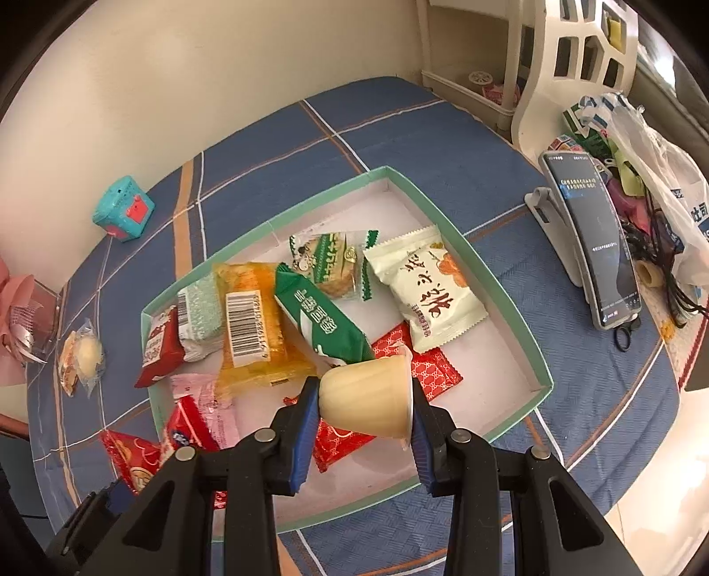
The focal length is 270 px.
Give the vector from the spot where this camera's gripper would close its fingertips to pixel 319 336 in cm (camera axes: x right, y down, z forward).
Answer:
(-2.3, -2.3, 2.3)

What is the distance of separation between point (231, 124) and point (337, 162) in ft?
0.847

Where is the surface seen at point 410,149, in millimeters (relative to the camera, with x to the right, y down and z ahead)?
(59, -186, 269)

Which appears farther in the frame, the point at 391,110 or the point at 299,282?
the point at 391,110

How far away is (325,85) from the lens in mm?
357

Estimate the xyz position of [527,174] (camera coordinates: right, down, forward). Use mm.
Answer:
(191, -156, 237)

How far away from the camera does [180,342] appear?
196 mm

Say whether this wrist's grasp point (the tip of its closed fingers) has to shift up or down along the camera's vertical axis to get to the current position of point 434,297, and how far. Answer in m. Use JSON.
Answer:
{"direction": "up", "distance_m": 0.046}

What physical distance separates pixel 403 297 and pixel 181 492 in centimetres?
16.4

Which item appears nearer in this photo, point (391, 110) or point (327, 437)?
point (327, 437)

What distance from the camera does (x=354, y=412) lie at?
0.309ft

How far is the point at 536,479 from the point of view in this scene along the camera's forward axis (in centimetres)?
5.3

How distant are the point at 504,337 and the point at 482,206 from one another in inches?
5.13

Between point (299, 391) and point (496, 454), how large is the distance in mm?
150

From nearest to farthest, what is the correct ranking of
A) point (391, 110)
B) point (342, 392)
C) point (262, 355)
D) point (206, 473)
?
point (206, 473) → point (342, 392) → point (262, 355) → point (391, 110)

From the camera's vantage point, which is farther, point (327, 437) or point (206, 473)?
point (327, 437)

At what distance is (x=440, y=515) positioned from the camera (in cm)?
14.4

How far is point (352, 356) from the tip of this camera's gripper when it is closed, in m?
0.023

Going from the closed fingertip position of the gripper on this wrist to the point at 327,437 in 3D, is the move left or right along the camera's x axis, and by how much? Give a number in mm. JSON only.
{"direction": "left", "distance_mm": 22}

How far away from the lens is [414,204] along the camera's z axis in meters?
0.220

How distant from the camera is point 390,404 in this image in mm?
93

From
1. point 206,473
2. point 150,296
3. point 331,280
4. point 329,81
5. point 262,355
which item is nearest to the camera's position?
point 206,473

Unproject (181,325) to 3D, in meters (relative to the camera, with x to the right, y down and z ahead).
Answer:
(-0.151, 0.012, 0.196)

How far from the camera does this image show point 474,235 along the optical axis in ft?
0.715

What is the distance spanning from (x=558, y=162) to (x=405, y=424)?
24.2 centimetres

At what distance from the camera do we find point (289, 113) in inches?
13.72
